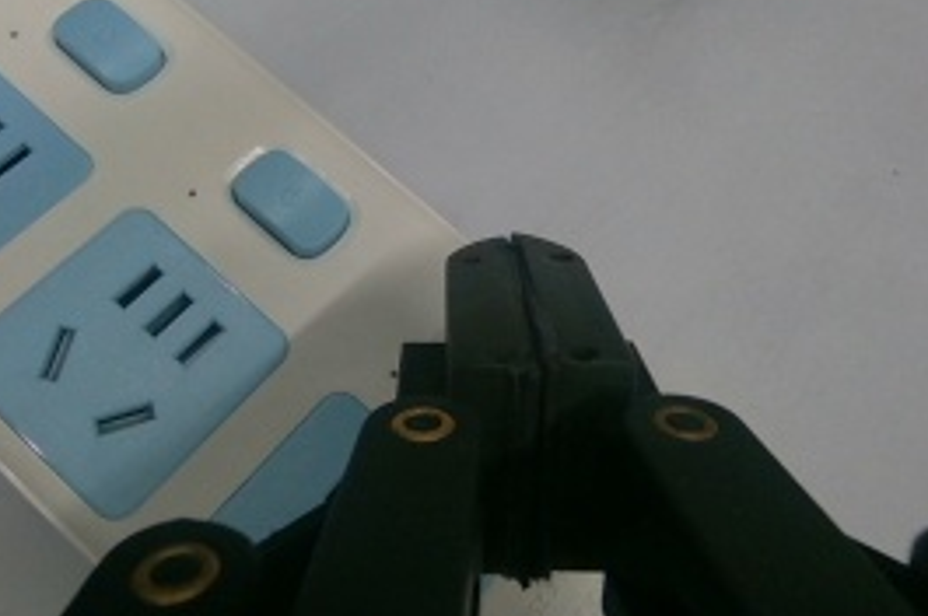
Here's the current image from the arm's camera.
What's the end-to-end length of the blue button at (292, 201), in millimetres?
It measures roughly 19 mm.
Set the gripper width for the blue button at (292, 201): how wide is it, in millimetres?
Something like 11 mm.
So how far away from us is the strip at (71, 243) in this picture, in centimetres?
Roughly 11.3 cm.
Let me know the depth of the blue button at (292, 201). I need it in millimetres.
About 121 mm.
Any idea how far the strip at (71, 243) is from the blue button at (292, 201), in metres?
Just about 0.033 m.
